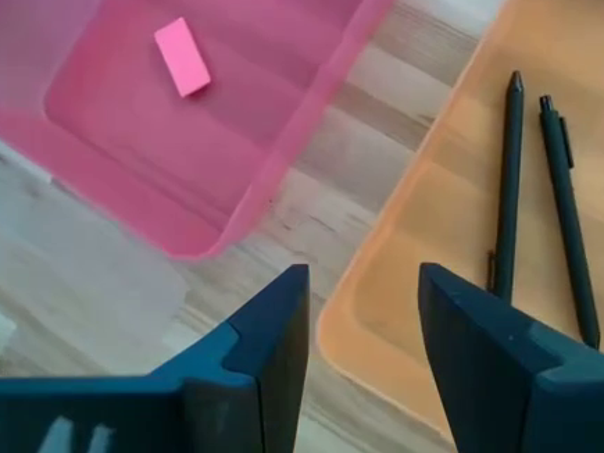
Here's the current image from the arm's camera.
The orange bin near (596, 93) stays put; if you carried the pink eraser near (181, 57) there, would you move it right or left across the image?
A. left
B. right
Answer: B
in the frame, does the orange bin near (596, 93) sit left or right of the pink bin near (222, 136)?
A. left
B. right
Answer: B
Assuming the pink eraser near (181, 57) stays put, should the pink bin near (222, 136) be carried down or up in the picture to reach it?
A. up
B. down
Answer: A
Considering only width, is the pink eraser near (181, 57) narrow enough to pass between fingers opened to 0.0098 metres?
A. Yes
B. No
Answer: B
